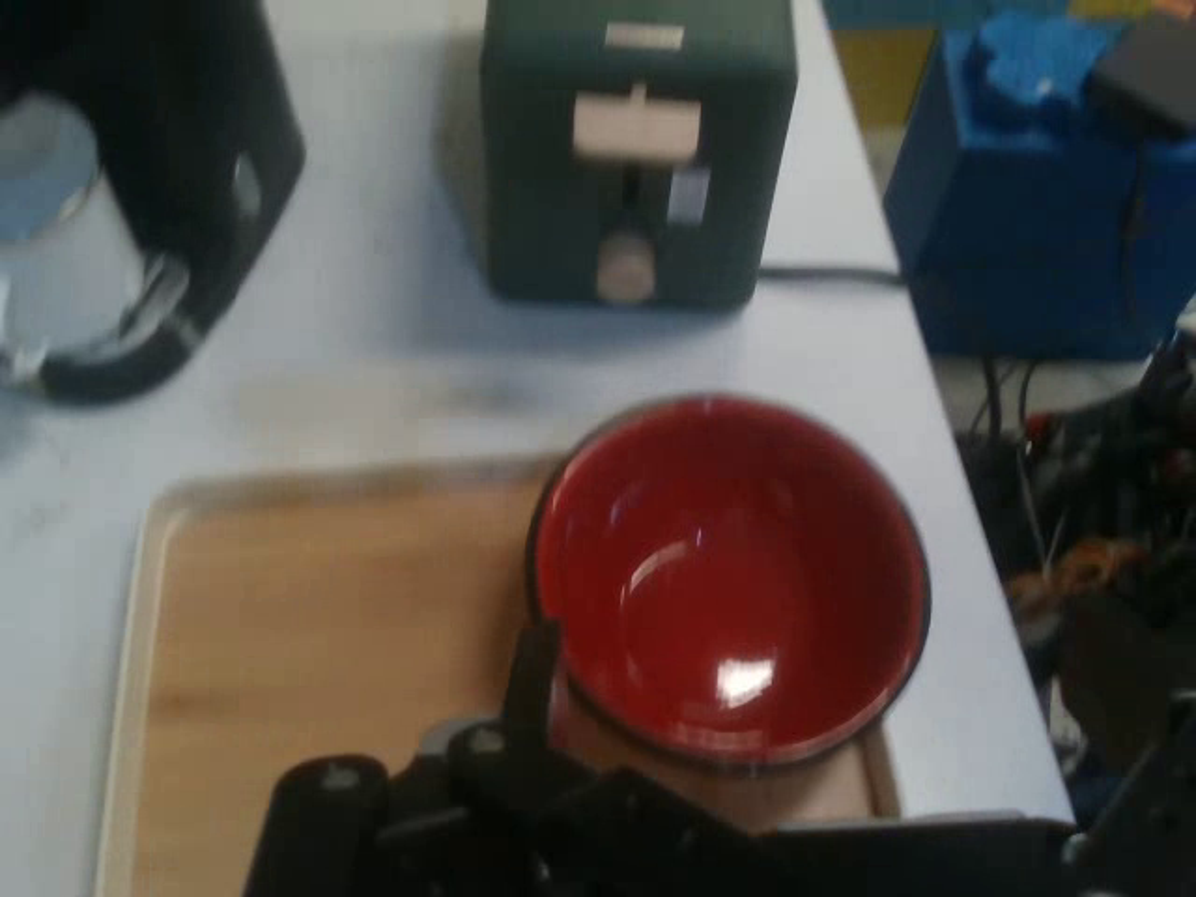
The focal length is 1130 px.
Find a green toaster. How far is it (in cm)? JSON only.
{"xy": [638, 113], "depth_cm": 44.1}
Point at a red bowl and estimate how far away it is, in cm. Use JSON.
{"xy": [729, 565], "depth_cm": 48.1}
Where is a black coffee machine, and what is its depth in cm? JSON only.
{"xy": [176, 85], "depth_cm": 48.1}
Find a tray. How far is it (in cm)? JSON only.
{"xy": [318, 615], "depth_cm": 47.5}
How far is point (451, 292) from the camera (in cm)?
57.4
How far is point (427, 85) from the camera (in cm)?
65.3
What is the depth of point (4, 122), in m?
0.457
